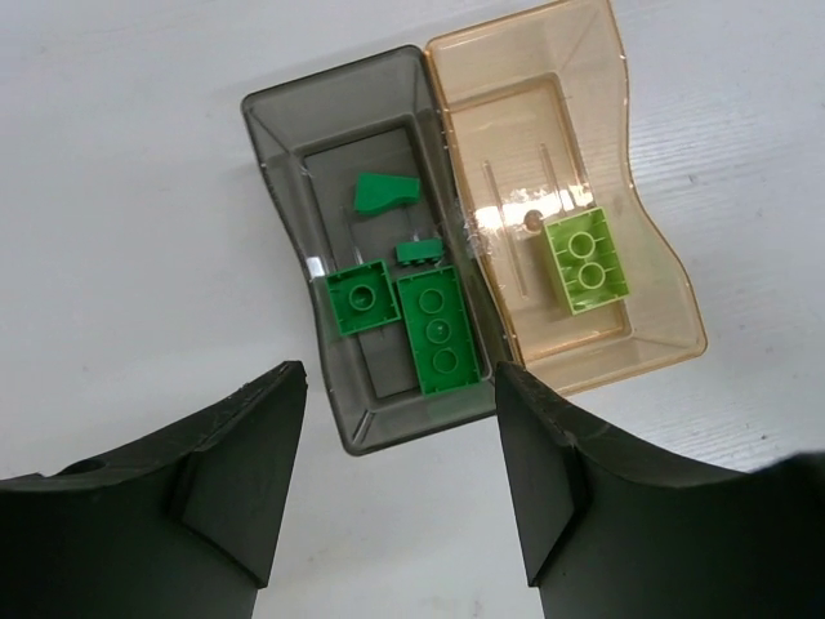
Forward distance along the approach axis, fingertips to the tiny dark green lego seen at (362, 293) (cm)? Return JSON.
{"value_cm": 9.1}
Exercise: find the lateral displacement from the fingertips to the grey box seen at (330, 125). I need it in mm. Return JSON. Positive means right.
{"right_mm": -37}
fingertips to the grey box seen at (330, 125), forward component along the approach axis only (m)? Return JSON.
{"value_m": 0.154}
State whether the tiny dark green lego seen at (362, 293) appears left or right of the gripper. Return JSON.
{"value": "left"}
